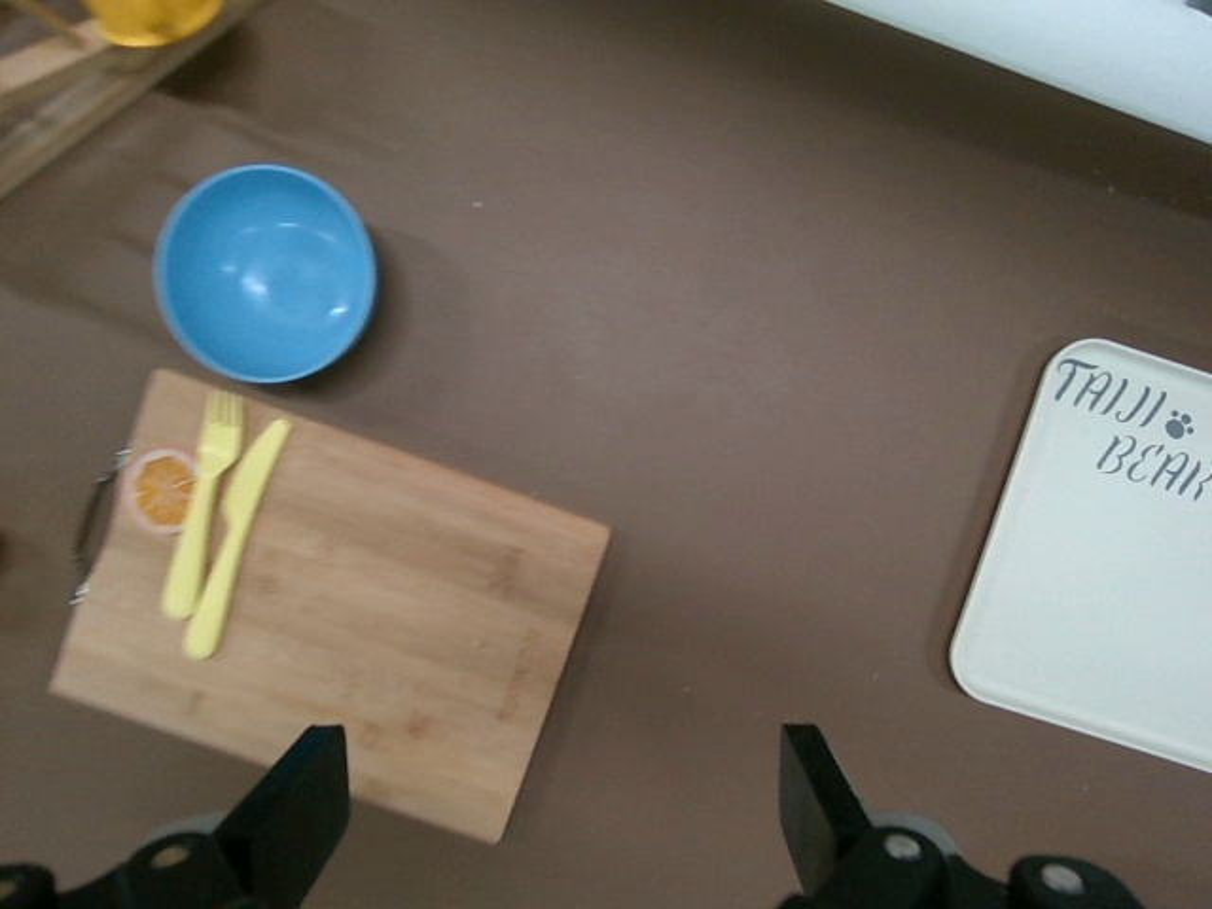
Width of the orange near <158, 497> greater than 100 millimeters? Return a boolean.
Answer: false
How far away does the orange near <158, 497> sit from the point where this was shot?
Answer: 49.4 centimeters
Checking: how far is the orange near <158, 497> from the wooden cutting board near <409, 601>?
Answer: 18.4 centimeters
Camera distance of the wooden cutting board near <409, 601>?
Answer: 50.1 centimeters
